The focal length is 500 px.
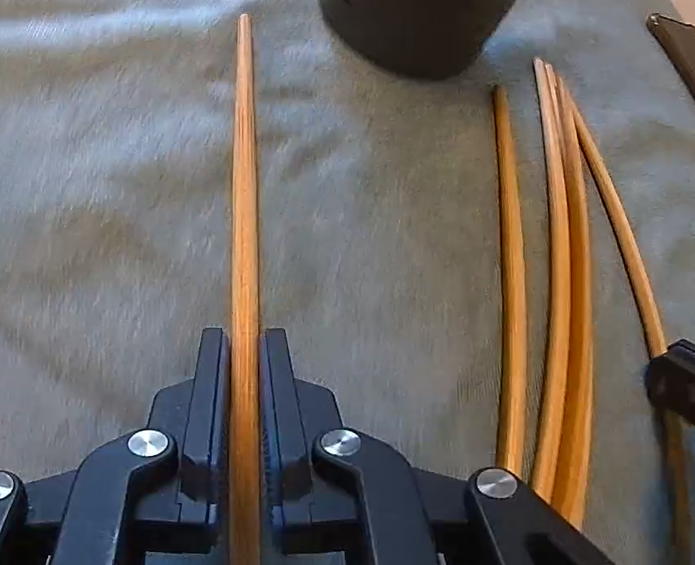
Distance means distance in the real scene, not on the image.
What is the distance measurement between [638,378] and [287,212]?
0.148 m

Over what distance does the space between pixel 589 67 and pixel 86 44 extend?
24.7 cm

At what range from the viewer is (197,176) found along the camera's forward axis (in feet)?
0.466

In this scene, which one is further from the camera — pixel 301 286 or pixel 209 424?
pixel 301 286

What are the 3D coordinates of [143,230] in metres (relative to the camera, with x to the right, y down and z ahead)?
(-0.057, -0.014, 0.131)

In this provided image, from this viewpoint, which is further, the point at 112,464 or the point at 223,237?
the point at 223,237

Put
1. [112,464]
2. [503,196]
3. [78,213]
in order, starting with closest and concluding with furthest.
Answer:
[112,464], [78,213], [503,196]

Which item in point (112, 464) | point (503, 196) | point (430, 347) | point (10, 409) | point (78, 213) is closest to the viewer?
point (112, 464)

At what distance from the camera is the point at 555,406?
150 millimetres

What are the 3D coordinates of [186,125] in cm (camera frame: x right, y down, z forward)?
(-5.0, -4.9, 14.7)

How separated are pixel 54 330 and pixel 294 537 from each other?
8.5cm

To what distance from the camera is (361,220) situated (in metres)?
0.155

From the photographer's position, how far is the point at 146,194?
0.135 m

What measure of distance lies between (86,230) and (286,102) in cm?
8.0

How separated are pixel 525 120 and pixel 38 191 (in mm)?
187

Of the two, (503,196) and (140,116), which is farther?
(503,196)

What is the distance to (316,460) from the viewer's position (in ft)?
0.263

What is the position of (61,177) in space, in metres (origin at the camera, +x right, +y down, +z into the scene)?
(-0.084, -0.030, 0.128)

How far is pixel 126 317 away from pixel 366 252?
7.2 centimetres

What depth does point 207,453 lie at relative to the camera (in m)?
0.079

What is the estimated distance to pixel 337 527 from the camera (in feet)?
0.235

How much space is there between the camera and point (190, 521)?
68 mm

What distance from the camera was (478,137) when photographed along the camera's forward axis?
0.184 metres
